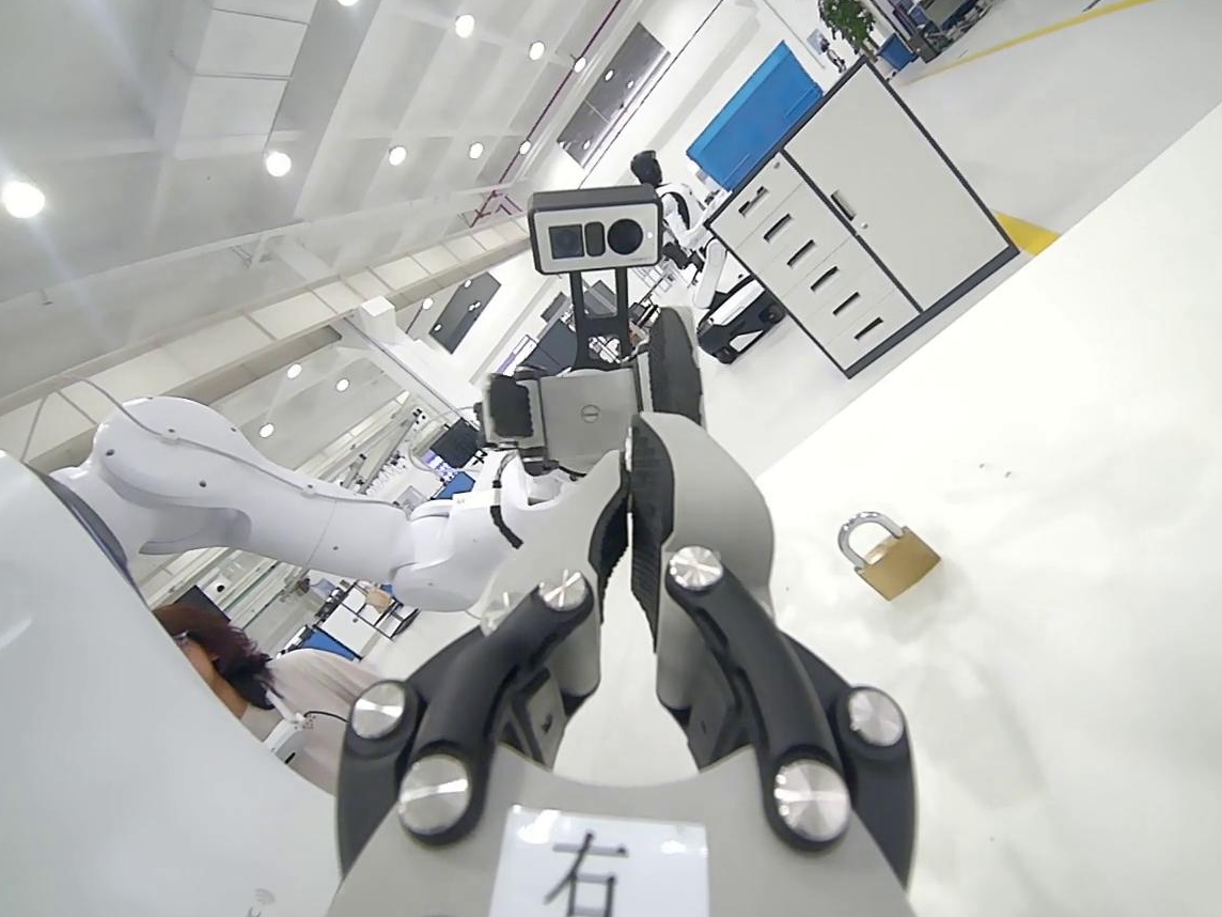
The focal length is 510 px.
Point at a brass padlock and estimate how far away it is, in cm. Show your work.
Location: (903, 558)
Edge pixels: (861, 576), (905, 528)
Size in the image = sqrt((905 - 861)**2 + (576 - 528)**2) = 65 px
Physical size ~ 4.1 cm
Distance = focal length * physical size / size in the image = 510 * 4.1 / 65 = 32.2 cm
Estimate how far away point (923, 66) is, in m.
4.652
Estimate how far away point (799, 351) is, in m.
2.774
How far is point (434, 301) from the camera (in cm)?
563.5
